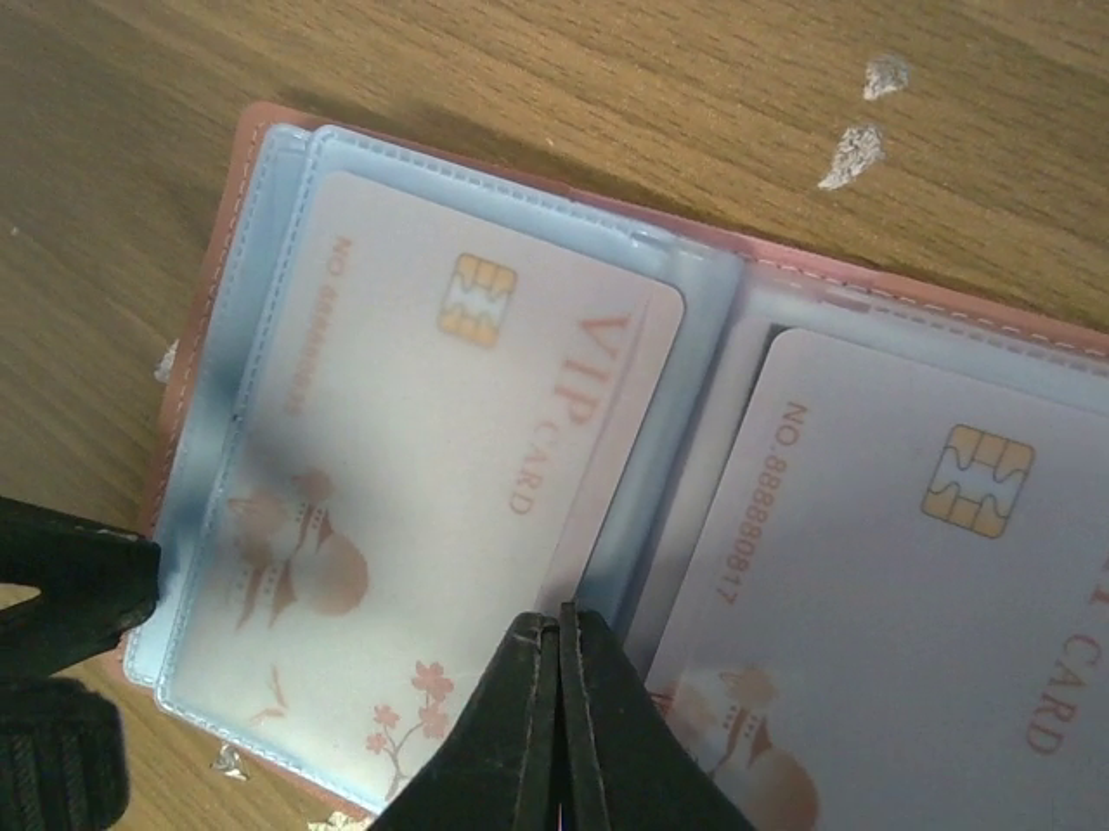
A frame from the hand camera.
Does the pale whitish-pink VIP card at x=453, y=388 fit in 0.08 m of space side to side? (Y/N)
Y
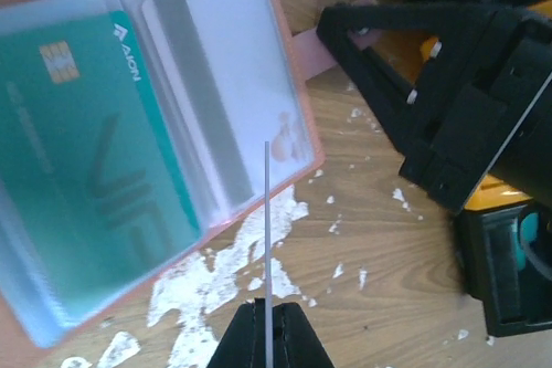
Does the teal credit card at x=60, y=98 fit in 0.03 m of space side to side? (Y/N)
N
